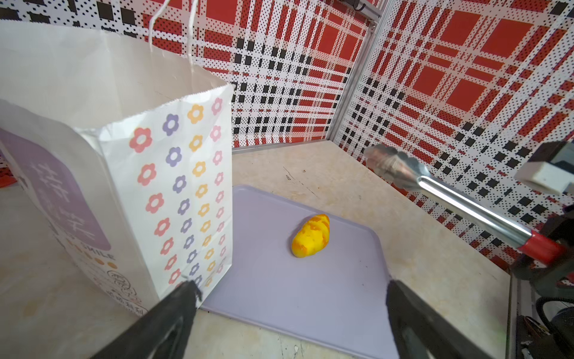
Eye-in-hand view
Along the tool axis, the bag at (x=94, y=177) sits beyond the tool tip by 3 centimeters.
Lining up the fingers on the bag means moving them 10 centimeters to the left and 4 centimeters up.
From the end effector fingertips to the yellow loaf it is 32 centimeters.
